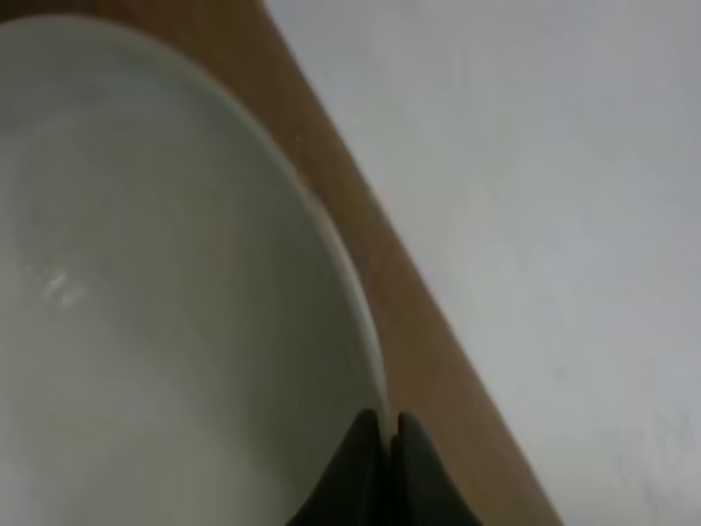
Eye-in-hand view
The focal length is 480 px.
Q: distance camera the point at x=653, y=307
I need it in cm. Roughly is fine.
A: 45 centimetres
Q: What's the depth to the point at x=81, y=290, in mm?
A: 144 millimetres
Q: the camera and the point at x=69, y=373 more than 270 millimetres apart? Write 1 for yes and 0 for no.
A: 0
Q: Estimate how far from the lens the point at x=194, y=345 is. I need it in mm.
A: 133 millimetres
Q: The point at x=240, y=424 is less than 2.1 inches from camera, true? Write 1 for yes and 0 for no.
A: 0
